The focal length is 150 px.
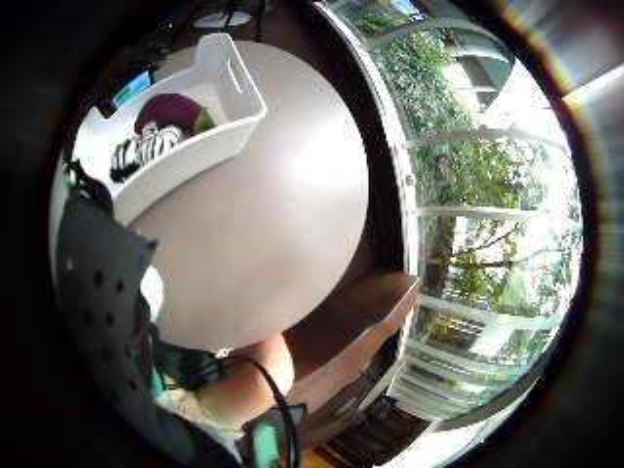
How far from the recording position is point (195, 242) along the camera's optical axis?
0.24 m

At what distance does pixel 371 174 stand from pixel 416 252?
1.02 m

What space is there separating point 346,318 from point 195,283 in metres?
0.88

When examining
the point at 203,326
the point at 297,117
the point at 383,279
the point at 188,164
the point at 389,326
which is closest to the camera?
the point at 188,164

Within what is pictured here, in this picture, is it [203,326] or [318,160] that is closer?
[203,326]

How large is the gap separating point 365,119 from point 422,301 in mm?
2302

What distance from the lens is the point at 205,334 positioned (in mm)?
236

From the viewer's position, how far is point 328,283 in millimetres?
448

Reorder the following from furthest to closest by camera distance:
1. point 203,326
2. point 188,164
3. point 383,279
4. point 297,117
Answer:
point 383,279 > point 297,117 > point 203,326 > point 188,164

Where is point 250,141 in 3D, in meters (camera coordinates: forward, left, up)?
(0.290, 0.151, 0.193)

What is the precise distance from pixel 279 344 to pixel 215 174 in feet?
1.56

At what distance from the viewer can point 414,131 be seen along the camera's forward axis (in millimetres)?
1086

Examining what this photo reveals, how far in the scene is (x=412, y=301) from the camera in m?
1.04

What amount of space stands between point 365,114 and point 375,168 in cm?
57.5

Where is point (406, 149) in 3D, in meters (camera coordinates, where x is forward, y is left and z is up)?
(1.216, -0.894, 0.762)

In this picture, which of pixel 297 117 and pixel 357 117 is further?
pixel 357 117

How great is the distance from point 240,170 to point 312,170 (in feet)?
0.62

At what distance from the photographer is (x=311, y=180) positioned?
387mm

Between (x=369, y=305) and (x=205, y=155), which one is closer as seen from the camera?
(x=205, y=155)

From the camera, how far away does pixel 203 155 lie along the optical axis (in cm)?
16.8

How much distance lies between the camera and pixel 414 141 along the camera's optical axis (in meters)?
1.09

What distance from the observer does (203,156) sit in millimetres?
175

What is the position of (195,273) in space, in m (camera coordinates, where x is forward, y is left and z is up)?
(0.237, 0.247, -0.099)
